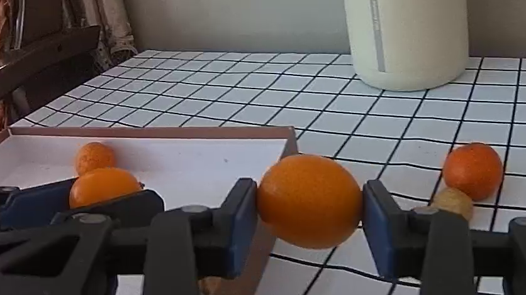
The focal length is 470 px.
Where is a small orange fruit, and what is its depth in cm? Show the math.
Position in the image: (309, 198)
Edges: (309, 154), (309, 248)
Size in pixels = 248 - 154 = 94 px
Actual size: about 2.7 cm
Distance = focal length * actual size / size in pixels = 470 * 2.7 / 94 = 13.5 cm
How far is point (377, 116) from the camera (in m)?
0.452
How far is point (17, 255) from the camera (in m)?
0.071
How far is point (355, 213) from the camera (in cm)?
12.6
